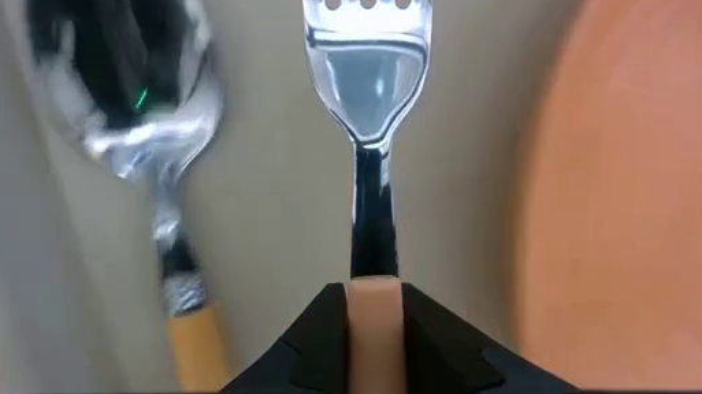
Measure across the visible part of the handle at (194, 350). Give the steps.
Physical span ≈ 1.5 cm
Edges: (174, 355), (223, 345)
Apparent span = √((223 - 174)² + (355 - 345)²) = 50 px
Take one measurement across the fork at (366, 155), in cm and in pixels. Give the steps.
Physical span ≈ 5.8 cm
Edges: (366, 8), (366, 275)
Apparent span = 275 - 8 = 267 px
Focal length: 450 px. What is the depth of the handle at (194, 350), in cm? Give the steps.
Distance = focal length × physical span / apparent span = 450 × 1.5 / 50 = 13.5 cm
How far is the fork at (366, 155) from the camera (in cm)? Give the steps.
Distance = focal length × physical span / apparent span = 450 × 5.8 / 267 = 9.8 cm
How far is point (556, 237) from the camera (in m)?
0.153
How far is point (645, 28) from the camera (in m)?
0.149
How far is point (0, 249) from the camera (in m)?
0.119
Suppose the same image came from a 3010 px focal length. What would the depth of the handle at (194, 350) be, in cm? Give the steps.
Distance = focal length × physical span / apparent span = 3010 × 1.5 / 50 = 90.3 cm
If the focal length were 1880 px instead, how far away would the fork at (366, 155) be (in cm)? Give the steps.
Distance = focal length × physical span / apparent span = 1880 × 5.8 / 267 = 40.8 cm
